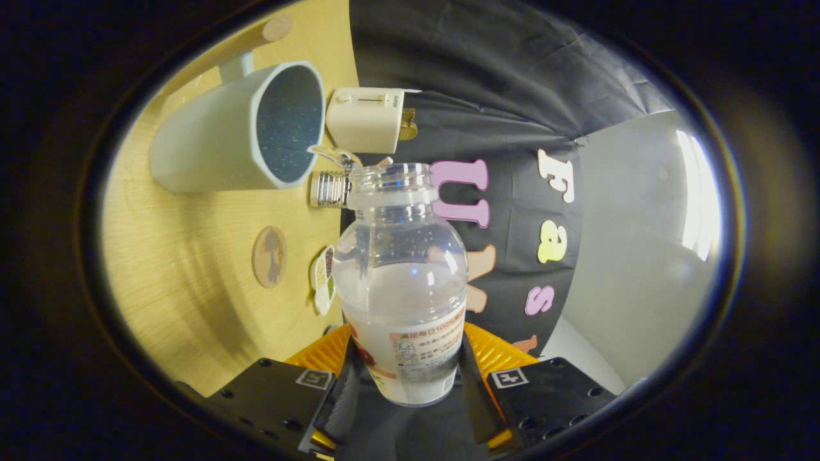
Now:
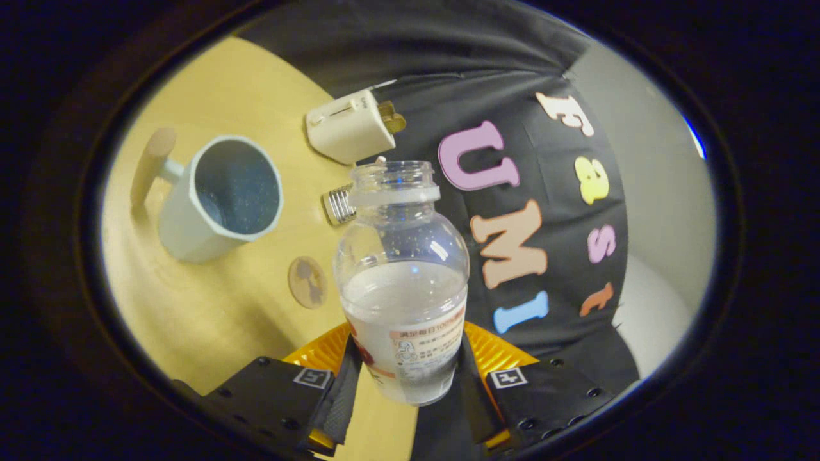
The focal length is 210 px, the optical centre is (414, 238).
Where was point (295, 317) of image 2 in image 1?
[248, 292]
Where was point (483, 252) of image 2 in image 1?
hidden
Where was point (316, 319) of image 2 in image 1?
[267, 300]
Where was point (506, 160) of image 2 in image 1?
[483, 202]
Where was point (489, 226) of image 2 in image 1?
hidden
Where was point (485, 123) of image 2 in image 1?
[479, 161]
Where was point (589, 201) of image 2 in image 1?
[542, 260]
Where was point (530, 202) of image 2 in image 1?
[490, 247]
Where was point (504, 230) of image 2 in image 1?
hidden
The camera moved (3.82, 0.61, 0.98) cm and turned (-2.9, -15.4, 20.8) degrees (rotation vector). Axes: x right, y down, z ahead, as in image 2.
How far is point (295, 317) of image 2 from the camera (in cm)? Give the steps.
In image 1: (248, 292)
Lens distortion: too large to triangulate
Estimated depth ≈ 18.2 cm
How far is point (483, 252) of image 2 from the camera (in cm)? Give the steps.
In image 1: hidden, so can't triangulate
Estimated depth ≈ 76.9 cm
